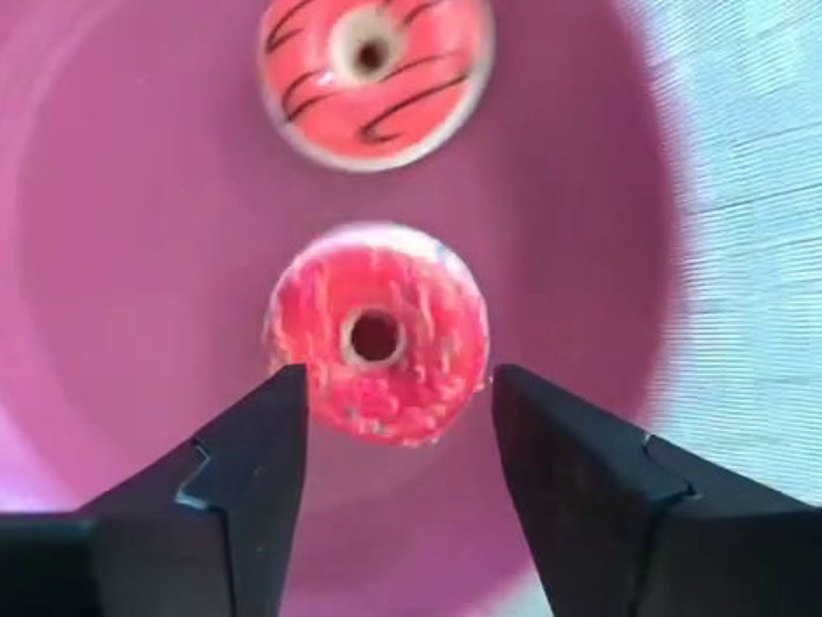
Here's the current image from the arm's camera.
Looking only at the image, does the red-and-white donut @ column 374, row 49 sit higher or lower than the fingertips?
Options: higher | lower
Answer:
higher
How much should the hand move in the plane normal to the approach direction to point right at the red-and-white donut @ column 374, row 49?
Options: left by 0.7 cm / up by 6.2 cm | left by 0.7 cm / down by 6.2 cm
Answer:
left by 0.7 cm / up by 6.2 cm
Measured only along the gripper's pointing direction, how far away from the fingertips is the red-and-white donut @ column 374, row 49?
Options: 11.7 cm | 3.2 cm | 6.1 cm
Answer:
3.2 cm
